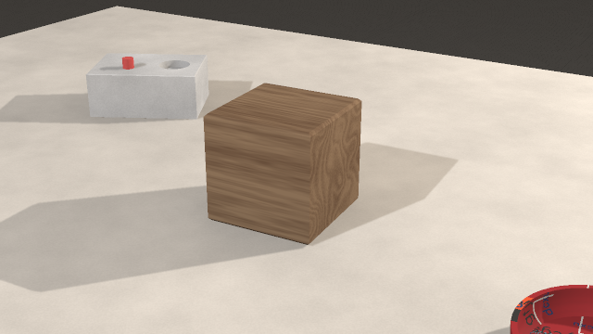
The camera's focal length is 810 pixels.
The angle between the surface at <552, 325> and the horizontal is 1 deg.
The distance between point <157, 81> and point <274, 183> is 175 millimeters.
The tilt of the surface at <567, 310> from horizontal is 57 deg.
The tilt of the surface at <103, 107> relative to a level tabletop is 90 deg.
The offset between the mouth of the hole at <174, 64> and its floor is 5 millimeters.
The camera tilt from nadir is 66 deg.
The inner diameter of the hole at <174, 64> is 20 millimeters.
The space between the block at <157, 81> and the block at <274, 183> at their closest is 102 millimeters.
